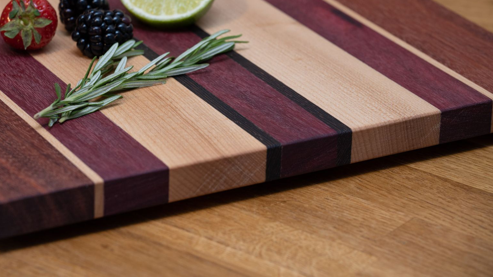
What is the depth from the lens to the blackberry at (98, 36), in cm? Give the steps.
Edge pixels: (71, 33), (133, 33)
Actual size across the line of sight: about 2.8 cm
Size in pixels = 133 - 71 = 62 px
Focal length: about 1580 px
Depth = focal length * actual size / size in pixels = 1580 * 2.8 / 62 = 71.4 cm
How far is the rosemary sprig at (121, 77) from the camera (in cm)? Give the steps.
Edge pixels: (34, 116), (240, 34)
Actual size across the line of sight: about 9.7 cm
Size in pixels = sqrt((240 - 34)^2 + (116 - 34)^2) = 222 px
Depth = focal length * actual size / size in pixels = 1580 * 9.7 / 222 = 69.0 cm
